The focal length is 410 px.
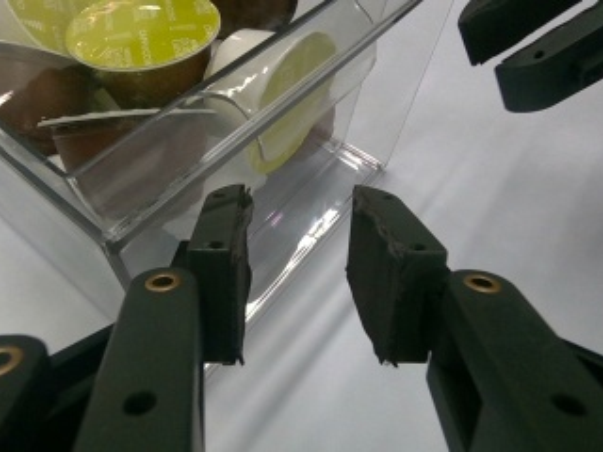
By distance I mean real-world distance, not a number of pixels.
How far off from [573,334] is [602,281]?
0.120ft

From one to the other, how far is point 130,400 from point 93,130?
87 millimetres

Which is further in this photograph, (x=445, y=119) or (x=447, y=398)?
(x=445, y=119)

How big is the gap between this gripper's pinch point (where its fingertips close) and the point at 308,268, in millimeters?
83

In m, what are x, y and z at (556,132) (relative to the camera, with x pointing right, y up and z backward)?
(0.159, 0.058, -0.265)

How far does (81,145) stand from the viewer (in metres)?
0.111

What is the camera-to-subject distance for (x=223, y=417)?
0.504 feet

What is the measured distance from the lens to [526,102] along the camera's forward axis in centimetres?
14.1

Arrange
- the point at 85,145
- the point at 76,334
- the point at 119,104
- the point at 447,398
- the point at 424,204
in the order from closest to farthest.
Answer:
the point at 447,398
the point at 85,145
the point at 119,104
the point at 76,334
the point at 424,204

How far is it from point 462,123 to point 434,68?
5.6 centimetres

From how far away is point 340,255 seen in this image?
0.653 feet

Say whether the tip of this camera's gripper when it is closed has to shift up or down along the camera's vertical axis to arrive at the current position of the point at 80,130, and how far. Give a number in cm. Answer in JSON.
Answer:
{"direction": "up", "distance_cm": 2.8}

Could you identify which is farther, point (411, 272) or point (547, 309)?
point (547, 309)

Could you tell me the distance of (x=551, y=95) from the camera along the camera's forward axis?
138 millimetres

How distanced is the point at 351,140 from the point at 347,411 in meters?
0.147

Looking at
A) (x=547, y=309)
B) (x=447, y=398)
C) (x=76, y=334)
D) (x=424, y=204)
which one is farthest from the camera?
(x=424, y=204)

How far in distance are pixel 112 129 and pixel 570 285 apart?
0.210 meters

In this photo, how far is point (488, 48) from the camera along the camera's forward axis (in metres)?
0.164

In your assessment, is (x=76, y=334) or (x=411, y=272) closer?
(x=411, y=272)

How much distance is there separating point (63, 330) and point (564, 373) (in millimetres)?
177

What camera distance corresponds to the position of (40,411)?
51mm

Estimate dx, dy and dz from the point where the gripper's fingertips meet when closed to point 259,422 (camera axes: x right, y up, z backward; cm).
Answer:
(-1.8, -7.3, -4.2)

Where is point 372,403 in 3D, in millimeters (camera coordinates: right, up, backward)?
(27, -70, -163)

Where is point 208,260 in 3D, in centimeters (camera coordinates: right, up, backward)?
(-1.7, -0.6, -7.3)

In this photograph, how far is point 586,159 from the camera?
0.254 metres

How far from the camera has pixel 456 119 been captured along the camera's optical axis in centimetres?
26.4

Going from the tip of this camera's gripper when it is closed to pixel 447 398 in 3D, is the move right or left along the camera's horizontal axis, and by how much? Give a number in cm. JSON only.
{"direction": "right", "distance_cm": 2.0}
